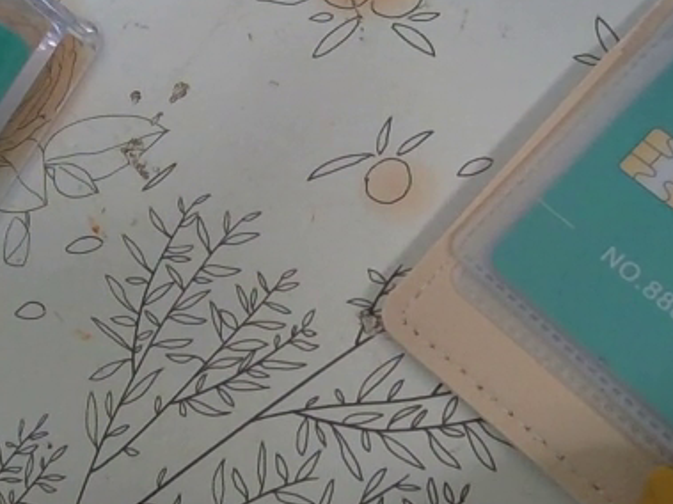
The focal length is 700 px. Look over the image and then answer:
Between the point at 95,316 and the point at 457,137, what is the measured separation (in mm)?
72

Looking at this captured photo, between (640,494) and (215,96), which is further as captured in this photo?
(215,96)

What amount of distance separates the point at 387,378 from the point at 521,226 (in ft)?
0.10

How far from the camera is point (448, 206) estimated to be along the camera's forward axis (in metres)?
0.12

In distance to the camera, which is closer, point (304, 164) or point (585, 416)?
point (585, 416)

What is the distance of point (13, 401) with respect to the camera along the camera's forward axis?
0.12m

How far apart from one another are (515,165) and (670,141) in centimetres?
2.3

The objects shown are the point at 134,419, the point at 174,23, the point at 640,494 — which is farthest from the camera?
the point at 174,23

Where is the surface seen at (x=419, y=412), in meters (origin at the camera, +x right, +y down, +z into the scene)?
(0.013, 0.025, 0.110)

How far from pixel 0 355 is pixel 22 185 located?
3.4cm

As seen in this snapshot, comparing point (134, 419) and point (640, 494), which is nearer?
point (640, 494)

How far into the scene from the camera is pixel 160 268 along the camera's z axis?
4.90 inches

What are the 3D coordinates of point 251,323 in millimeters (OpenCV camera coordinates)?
(-15, 12, 119)

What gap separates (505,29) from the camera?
0.414ft

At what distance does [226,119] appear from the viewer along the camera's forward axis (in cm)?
13.1

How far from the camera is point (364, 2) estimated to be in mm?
133

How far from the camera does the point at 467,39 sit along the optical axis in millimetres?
127

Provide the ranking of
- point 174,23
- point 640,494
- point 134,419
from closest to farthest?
point 640,494 → point 134,419 → point 174,23

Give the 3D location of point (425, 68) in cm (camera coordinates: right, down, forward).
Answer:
(1.6, -3.3, 12.7)

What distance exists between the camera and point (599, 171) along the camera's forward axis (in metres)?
0.11

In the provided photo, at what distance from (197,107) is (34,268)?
44 mm

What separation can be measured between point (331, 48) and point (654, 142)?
58 millimetres

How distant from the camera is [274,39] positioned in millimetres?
134
